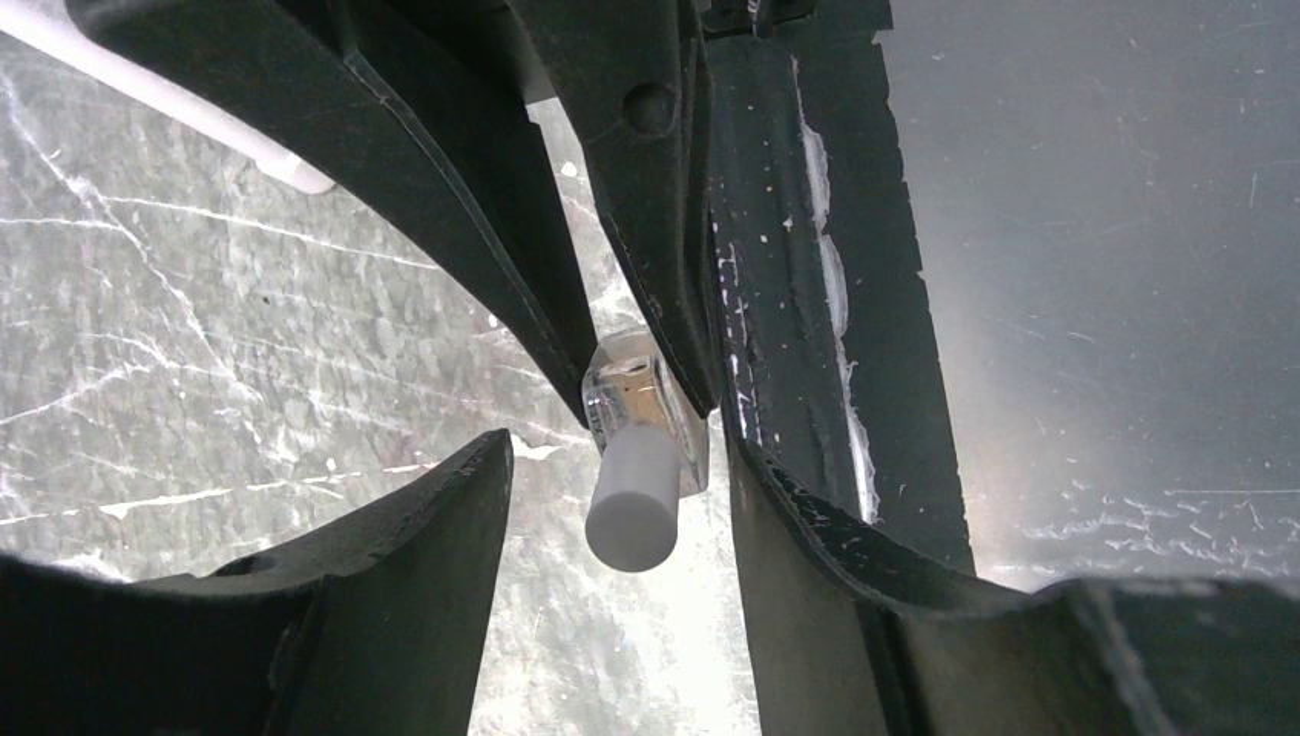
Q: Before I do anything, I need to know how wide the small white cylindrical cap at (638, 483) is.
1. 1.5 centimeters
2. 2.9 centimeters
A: 1.
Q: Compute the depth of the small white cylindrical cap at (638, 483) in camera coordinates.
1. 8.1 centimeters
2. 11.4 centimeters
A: 2.
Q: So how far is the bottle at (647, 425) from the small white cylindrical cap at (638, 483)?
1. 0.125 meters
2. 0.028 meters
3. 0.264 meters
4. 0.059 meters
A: 2.
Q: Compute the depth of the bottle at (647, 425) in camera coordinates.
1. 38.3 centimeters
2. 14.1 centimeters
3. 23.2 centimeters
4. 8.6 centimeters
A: 2.
